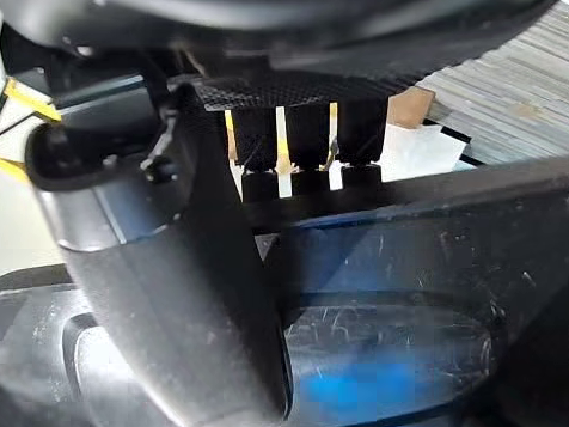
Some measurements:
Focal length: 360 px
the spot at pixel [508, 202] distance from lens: 10 cm
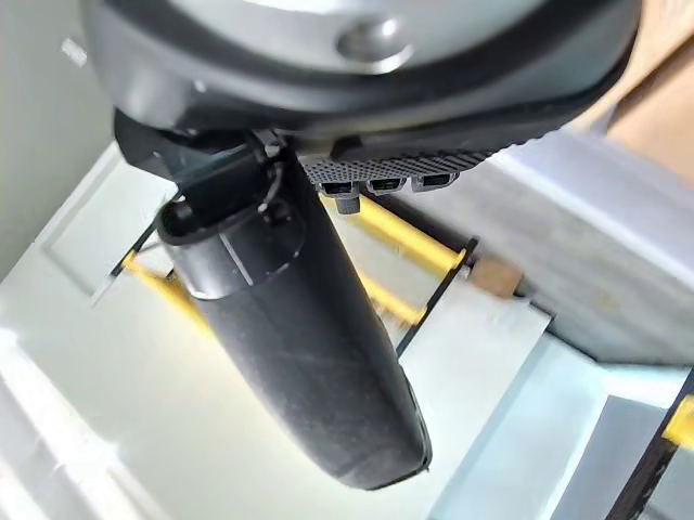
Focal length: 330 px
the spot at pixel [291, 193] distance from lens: 6 cm
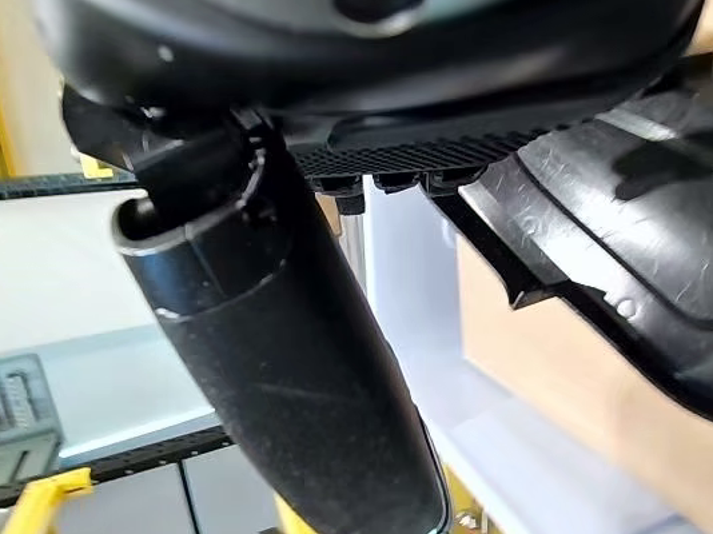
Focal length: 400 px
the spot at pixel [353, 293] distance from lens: 7 cm
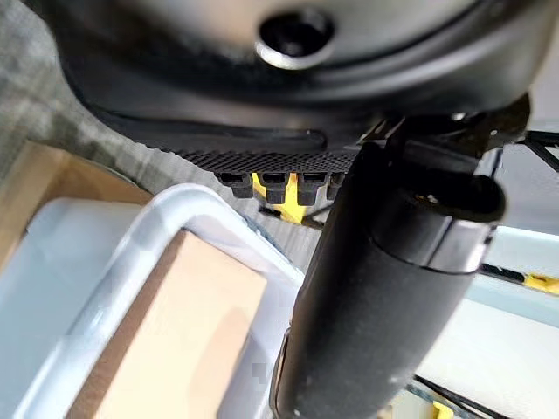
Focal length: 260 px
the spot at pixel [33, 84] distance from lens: 46 cm
